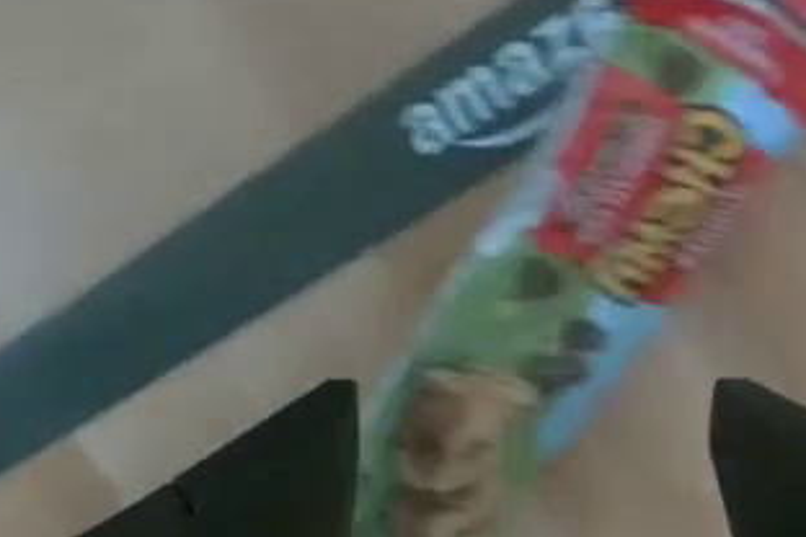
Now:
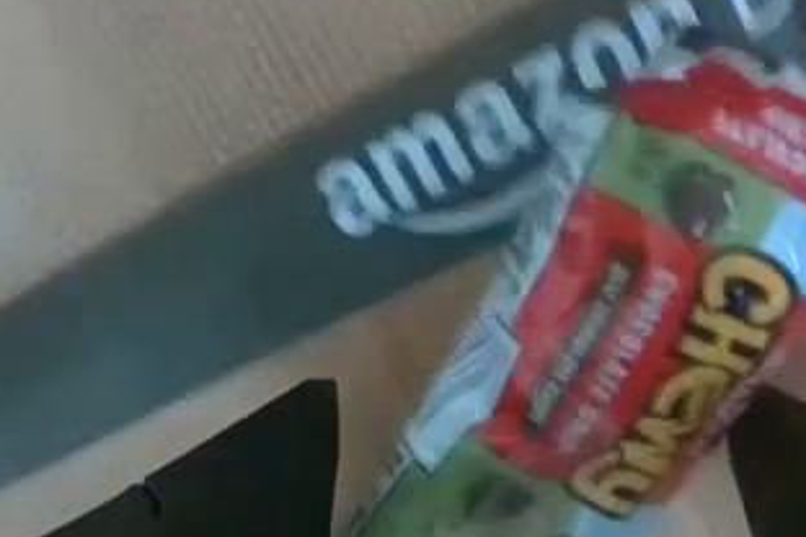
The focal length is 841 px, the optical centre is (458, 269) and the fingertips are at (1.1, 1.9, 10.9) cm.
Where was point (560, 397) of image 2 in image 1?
[586, 204]
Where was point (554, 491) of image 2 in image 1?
[578, 280]
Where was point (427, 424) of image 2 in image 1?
[490, 239]
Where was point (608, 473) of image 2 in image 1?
[618, 267]
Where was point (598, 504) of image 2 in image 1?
[610, 292]
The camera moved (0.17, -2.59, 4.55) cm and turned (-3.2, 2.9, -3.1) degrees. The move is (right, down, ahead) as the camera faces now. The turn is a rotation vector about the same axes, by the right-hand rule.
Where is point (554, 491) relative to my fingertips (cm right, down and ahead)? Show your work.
Match in image 1: (578, 280)
Lens distortion: small
With the camera's turn undone = (578, 280) rotated by (3.2, -2.9, 3.1) degrees = (535, 238)
Parallax in y = 238 - 491 = -253 px
Pixels from centre = 238 - 269 = -31 px
Depth = (focal length * move down - pixels from centre * move ahead) / parallax = (841 * (-2.59) - (-31) * 4.55) / (-253) = (-2178.19 - (-141.05)) / (-253) = -2037.14 / (-253) = 8.1 cm
Right of the camera = (x - centre x) * depth / focal length = (554 - 458) * 8.1 / 841 = 0.9 cm
Down from the camera = (y - centre y) * depth / focal length = (491 - 269) * 8.1 / 841 = 2.1 cm
Offset = (right, down, depth) - fingertips = (0.9, 2.1, 8.1) - (1.1, 1.9, 10.9) = (-0.2, 0.2, -2.8) cm
Between the fingers? maybe
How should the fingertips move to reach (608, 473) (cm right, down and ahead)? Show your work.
Match in image 1: (618, 267)
Lens distortion: small
With the camera's turn undone = (618, 267) rotated by (3.2, -2.9, 3.1) degrees = (576, 228)
Parallax in y = 228 - 473 = -245 px
Pixels from centre = 228 - 269 = -41 px
Depth = (focal length * move down - pixels from centre * move ahead) / parallax = (841 * (-2.59) - (-41) * 4.55) / (-245) = (-2178.19 - (-186.55)) / (-245) = -1991.64 / (-245) = 8.1 cm
Right of the camera = (x - centre x) * depth / focal length = (608 - 458) * 8.1 / 841 = 1.4 cm
Down from the camera = (y - centre y) * depth / focal length = (473 - 269) * 8.1 / 841 = 2.0 cm
Offset = (right, down, depth) - fingertips = (1.4, 2.0, 8.1) - (1.1, 1.9, 10.9) = (0.3, 0.1, -2.8) cm
Between the fingers? maybe
